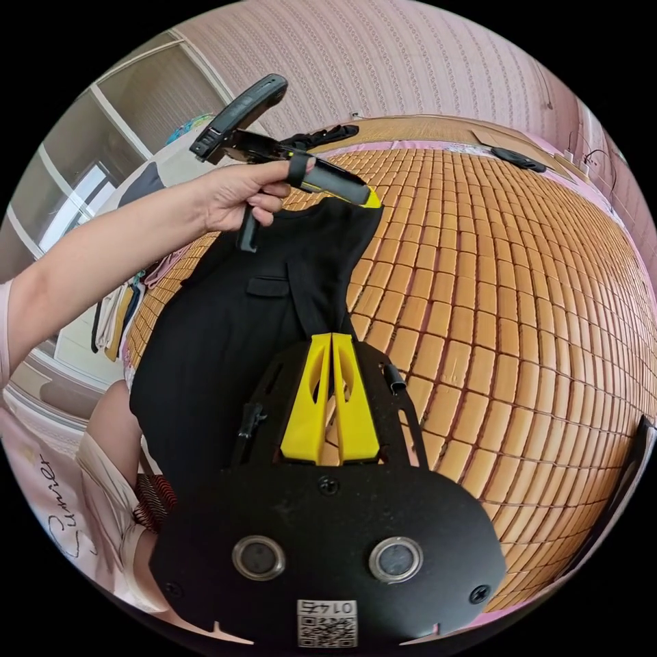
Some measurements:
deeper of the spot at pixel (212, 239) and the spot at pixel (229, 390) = spot at pixel (212, 239)
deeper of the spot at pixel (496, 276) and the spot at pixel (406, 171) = spot at pixel (406, 171)
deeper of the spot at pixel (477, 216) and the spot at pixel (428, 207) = spot at pixel (428, 207)
